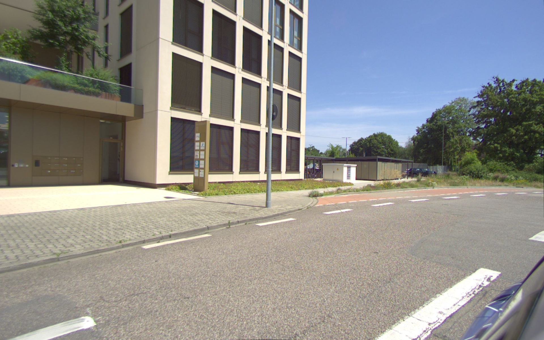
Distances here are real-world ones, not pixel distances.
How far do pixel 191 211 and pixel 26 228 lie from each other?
12.7 ft

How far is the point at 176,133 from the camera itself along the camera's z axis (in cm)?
1627

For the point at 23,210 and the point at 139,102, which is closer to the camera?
the point at 23,210

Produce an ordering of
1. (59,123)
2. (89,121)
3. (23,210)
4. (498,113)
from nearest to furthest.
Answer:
(23,210) < (59,123) < (89,121) < (498,113)

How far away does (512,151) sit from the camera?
1395 inches

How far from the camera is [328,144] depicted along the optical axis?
59.7 meters

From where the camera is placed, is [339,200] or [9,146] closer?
[339,200]

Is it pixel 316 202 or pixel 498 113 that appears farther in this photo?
pixel 498 113

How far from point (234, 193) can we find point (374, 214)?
6.92 metres

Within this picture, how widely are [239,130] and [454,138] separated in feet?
172

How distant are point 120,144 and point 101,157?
3.91m

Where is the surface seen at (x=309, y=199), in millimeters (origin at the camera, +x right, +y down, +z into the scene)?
(1956, 1467, 13240)

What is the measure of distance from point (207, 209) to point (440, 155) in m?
68.0

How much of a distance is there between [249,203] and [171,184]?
5935 millimetres

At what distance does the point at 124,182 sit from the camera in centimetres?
1766

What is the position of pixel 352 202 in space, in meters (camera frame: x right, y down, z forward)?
(3.59, 1.48, 12.07)

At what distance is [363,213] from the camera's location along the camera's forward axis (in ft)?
30.5

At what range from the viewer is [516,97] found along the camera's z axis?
36227 mm

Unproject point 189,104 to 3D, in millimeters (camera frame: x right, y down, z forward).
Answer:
(-4730, -3555, 16781)

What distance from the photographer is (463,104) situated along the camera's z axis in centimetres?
6564

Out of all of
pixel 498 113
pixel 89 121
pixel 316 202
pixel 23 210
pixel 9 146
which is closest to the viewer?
pixel 23 210

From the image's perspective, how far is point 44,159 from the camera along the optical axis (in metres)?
14.8

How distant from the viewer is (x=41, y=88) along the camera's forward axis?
502 inches
